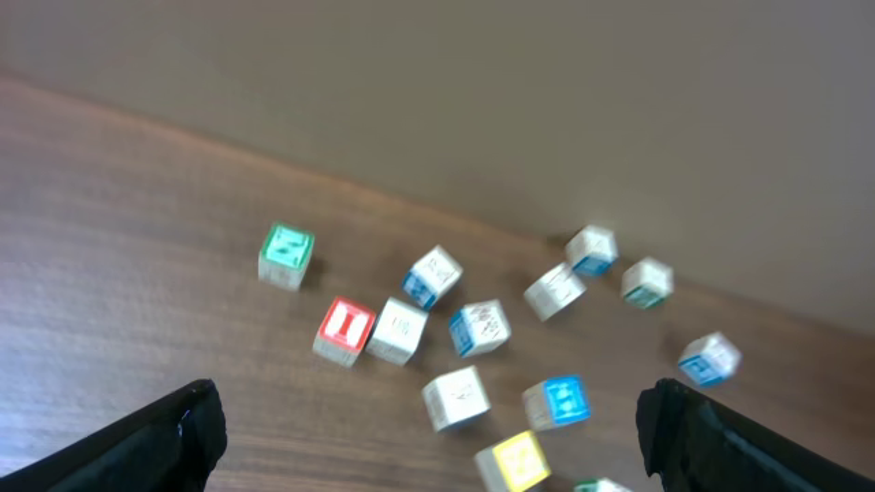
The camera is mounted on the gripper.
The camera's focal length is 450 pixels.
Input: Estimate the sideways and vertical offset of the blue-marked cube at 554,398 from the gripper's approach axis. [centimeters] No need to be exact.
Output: right: 8 cm, then down: 16 cm
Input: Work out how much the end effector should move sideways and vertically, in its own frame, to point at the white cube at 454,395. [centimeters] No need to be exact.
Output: right: 1 cm, then down: 14 cm
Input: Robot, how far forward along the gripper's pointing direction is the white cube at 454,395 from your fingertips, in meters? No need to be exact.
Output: 0.15 m
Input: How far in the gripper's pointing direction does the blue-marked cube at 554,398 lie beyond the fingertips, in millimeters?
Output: 164 mm
